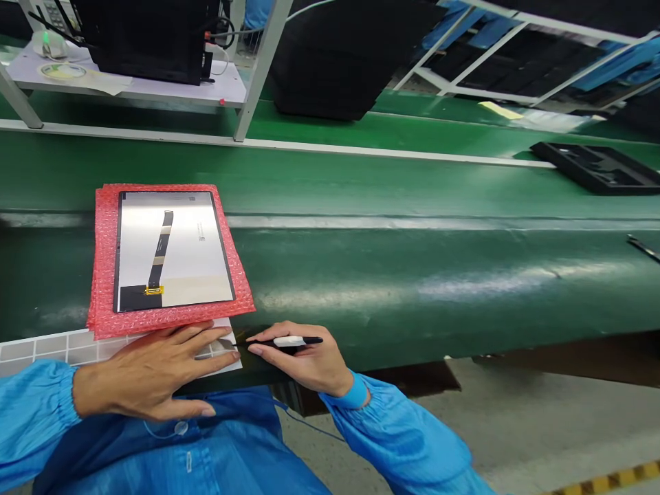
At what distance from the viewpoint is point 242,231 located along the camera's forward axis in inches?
15.30

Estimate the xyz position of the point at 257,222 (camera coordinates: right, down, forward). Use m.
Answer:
(-0.124, -0.063, 0.414)

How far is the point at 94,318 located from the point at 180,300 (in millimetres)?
103

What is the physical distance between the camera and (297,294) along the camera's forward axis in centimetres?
39.0

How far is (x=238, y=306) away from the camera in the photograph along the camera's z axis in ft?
0.903

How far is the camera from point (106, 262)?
0.624 ft

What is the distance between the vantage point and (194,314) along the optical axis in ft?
0.768

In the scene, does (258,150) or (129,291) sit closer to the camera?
(129,291)

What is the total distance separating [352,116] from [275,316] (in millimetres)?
858

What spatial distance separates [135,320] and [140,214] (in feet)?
0.644

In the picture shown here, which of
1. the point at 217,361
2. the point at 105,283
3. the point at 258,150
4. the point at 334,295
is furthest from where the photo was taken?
the point at 258,150

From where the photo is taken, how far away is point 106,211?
0.698 feet

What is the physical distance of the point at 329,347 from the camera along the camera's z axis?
278 mm

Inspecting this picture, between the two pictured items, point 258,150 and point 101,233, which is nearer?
point 101,233

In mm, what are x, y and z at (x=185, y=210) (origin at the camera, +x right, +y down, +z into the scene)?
(-205, -77, 285)

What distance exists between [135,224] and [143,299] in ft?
0.469

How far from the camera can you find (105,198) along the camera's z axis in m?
0.219

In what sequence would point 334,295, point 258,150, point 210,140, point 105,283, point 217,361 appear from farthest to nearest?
point 258,150, point 210,140, point 334,295, point 217,361, point 105,283

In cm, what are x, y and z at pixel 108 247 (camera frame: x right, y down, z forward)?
(-27.1, 0.3, 19.8)

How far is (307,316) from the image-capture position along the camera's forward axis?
38.0cm

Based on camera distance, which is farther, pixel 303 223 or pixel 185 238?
pixel 303 223

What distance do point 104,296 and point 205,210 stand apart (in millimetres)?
216

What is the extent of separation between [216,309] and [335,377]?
16.4 centimetres
